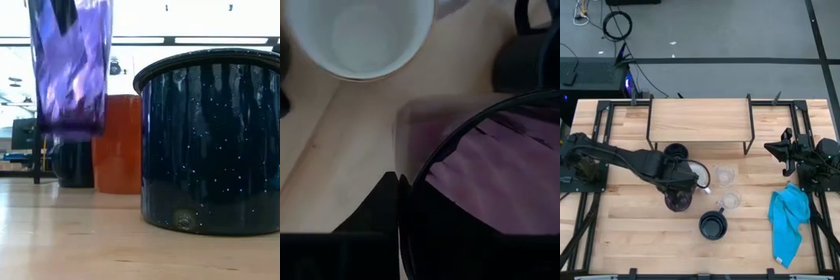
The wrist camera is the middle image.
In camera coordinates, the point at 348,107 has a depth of 27.2 cm.
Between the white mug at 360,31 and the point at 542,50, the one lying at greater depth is the white mug at 360,31.
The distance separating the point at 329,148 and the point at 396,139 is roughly 7.8 cm.
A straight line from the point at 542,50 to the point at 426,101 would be 11.9 cm long.
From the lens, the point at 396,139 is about 29.0 cm away.
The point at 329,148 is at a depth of 27.6 cm.
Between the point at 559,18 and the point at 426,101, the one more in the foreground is the point at 559,18.
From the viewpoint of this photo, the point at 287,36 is 24.4 cm away.
